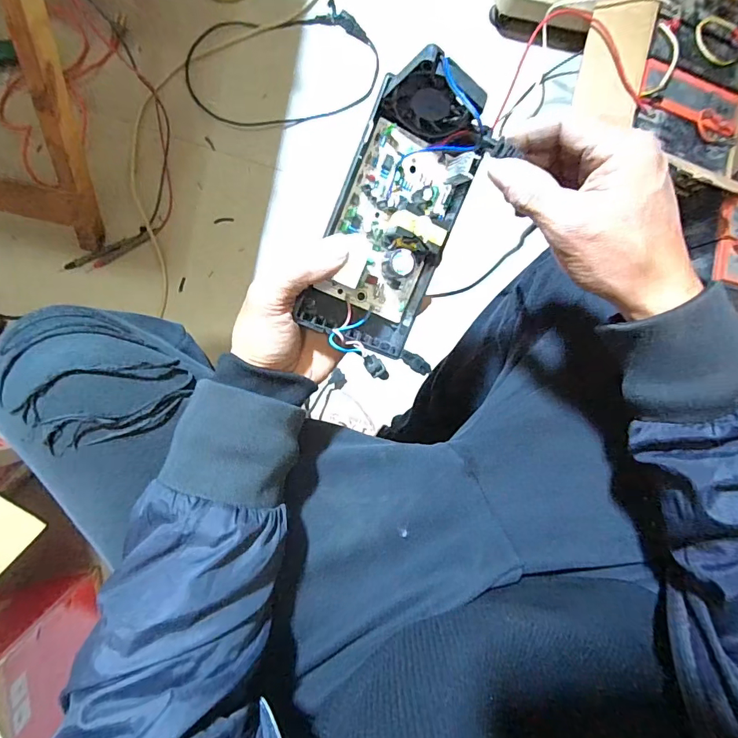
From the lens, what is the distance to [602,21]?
0.713 metres

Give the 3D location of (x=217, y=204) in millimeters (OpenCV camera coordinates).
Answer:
(-276, -299, 791)

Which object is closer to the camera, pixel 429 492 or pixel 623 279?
pixel 623 279

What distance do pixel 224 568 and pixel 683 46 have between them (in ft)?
3.247

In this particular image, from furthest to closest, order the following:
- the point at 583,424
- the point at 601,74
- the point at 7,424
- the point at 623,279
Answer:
the point at 601,74 > the point at 583,424 > the point at 7,424 > the point at 623,279

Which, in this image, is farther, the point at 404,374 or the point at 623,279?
the point at 404,374

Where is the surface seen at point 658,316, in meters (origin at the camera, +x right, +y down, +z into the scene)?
(0.169, -0.031, 0.263)

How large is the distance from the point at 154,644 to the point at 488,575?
241 mm

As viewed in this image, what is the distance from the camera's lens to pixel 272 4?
31.59 inches

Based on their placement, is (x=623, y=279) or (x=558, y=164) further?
(x=558, y=164)

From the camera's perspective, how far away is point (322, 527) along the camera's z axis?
0.360 meters

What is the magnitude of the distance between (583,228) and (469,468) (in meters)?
0.230

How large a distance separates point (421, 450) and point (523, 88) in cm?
82.6

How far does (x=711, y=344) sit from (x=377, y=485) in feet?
0.829

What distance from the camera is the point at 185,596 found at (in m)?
0.257

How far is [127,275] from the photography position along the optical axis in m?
0.751

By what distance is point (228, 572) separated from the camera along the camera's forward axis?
0.271m

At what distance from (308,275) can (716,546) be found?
1.000 feet

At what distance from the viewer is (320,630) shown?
346mm

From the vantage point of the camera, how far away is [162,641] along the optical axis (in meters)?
0.253

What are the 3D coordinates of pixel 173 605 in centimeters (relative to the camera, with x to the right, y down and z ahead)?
(-11.3, 13.6, 25.5)

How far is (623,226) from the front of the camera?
25.0 centimetres

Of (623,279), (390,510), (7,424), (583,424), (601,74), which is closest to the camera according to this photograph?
(623,279)
